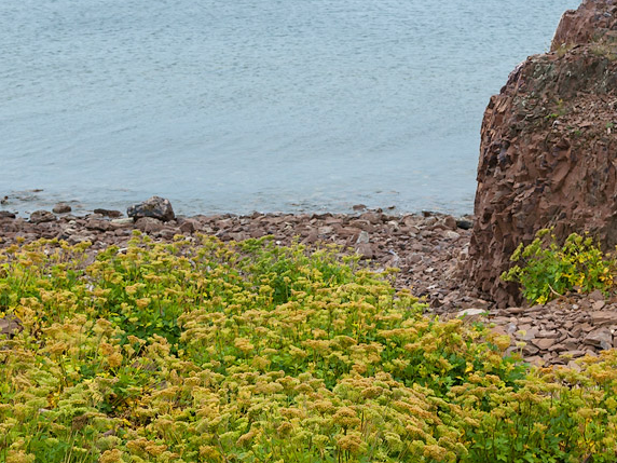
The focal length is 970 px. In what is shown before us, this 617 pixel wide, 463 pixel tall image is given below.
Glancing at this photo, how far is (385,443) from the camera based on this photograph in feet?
20.0

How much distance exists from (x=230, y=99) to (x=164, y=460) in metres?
27.1

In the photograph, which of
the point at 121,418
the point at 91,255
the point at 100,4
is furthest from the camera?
the point at 100,4

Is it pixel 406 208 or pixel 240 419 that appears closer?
pixel 240 419

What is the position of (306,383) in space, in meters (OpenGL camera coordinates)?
(-0.01, -0.99, -6.42)

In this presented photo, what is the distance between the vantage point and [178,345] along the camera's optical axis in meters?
8.56

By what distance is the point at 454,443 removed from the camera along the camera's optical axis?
6120 millimetres

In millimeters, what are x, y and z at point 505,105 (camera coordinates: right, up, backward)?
(2715, 1740, -13282)

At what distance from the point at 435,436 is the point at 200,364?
7.22ft

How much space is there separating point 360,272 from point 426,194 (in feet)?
37.6

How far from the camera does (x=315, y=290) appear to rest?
9456 millimetres

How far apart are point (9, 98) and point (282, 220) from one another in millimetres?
17048

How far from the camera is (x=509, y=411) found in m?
6.60

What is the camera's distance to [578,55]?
12966 millimetres

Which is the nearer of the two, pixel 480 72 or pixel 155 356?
pixel 155 356

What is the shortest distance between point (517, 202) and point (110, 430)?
7.18m

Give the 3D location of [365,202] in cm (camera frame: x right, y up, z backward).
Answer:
(124, 64, -2114)

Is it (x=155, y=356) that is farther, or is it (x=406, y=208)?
(x=406, y=208)

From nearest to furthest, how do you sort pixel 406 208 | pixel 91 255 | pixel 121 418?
pixel 121 418
pixel 91 255
pixel 406 208

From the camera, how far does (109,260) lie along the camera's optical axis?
10009mm

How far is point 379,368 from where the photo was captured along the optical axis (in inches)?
298

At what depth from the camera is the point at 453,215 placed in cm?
1962

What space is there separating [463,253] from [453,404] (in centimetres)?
869
